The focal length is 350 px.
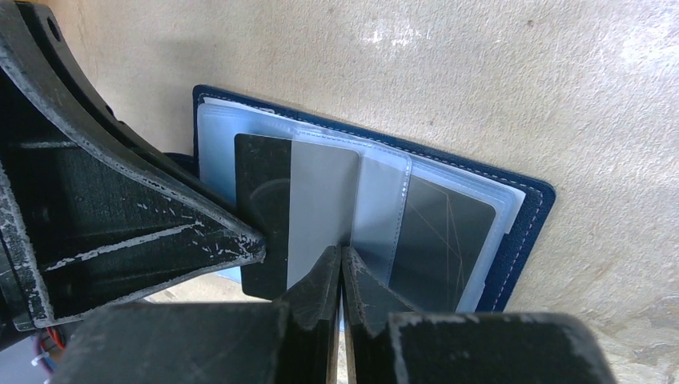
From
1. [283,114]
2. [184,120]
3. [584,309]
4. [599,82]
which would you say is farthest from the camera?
[184,120]

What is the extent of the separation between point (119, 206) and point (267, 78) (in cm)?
7.7

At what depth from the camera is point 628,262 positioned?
0.112m

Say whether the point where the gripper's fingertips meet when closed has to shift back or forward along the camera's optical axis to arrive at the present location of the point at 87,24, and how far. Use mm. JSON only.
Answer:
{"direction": "forward", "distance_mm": 44}

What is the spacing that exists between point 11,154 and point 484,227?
6.02 inches

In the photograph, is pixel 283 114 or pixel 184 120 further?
pixel 184 120

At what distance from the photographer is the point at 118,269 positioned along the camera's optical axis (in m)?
0.133

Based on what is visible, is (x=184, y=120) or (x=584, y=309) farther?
(x=184, y=120)

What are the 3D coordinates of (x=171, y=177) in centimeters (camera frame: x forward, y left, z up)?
(13.3, 6.7, 0.8)

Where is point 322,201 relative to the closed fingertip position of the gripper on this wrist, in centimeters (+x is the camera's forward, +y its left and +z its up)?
(0.7, 0.9, 2.4)

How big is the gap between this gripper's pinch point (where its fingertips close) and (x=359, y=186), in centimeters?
3.1

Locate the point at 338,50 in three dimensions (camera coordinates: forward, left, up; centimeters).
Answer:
(13.3, 0.3, 5.6)

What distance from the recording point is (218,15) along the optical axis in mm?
152

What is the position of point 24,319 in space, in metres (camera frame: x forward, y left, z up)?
(0.115, 0.107, -0.041)

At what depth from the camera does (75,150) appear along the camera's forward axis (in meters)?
0.111

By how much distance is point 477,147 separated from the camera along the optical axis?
0.400ft

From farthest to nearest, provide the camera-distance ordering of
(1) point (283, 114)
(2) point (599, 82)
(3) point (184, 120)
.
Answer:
(3) point (184, 120)
(1) point (283, 114)
(2) point (599, 82)

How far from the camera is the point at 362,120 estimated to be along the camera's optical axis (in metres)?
0.138

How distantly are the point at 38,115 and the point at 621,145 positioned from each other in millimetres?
174

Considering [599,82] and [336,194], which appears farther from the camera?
[336,194]

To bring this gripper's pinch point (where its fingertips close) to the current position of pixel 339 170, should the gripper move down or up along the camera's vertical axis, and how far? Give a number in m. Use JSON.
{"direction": "up", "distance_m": 0.037}

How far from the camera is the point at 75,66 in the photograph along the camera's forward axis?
12.5cm

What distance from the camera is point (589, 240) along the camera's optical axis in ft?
0.379

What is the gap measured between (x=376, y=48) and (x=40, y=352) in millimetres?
487

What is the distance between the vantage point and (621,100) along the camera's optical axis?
3.94 inches

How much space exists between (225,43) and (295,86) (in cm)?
4.1

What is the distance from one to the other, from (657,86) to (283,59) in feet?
0.414
